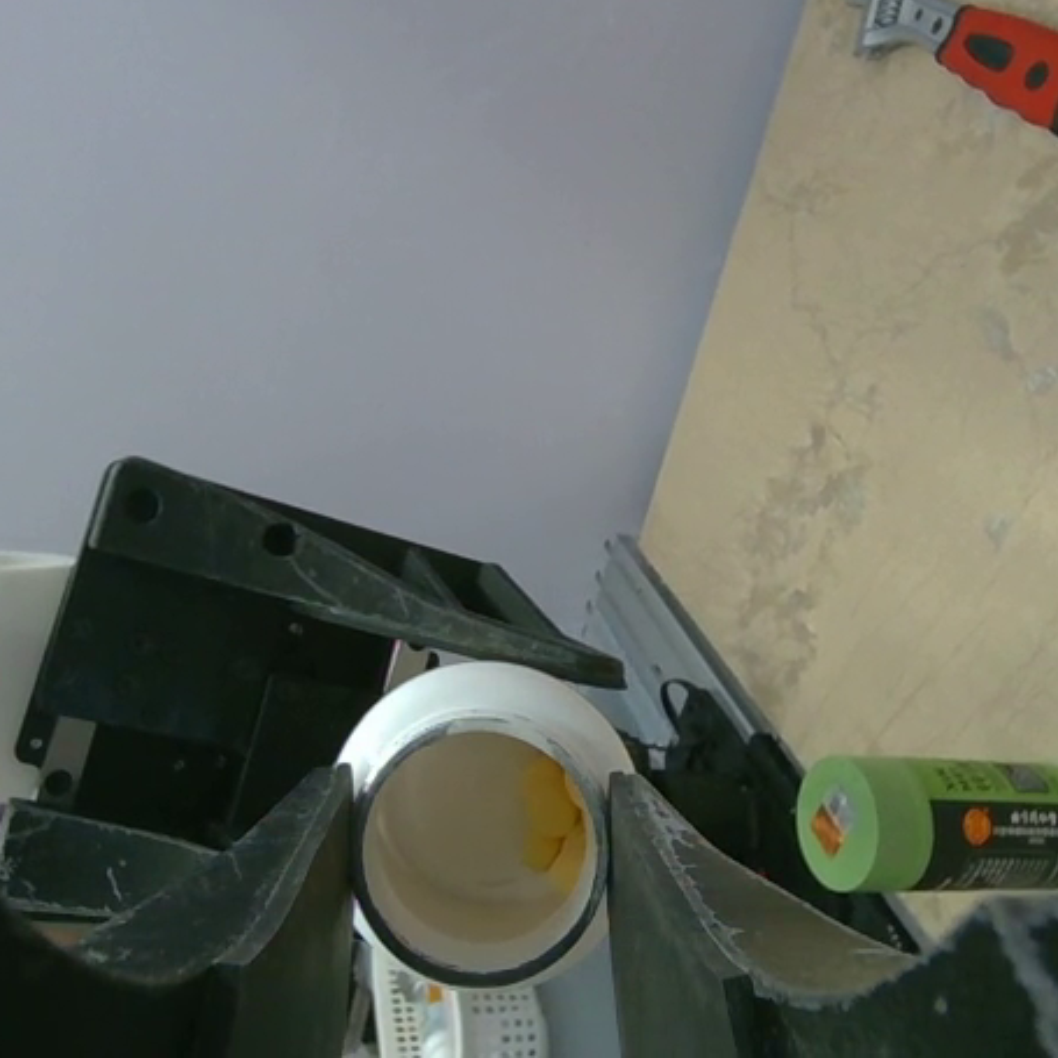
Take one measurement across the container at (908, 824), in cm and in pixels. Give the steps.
Real size ≈ 4.6 cm
Edges: (951, 761), (951, 889)
Apparent size = 889 − 761 = 128 px
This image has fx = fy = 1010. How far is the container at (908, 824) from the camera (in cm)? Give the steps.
Distance from the camera = focal length × real size ÷ apparent size = 1010 × 4.6 ÷ 128 = 36.3 cm
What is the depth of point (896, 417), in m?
0.535
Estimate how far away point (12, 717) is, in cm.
23.9
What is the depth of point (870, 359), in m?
0.561
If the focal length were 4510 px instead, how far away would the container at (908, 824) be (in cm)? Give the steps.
Distance from the camera = focal length × real size ÷ apparent size = 4510 × 4.6 ÷ 128 = 162.1 cm
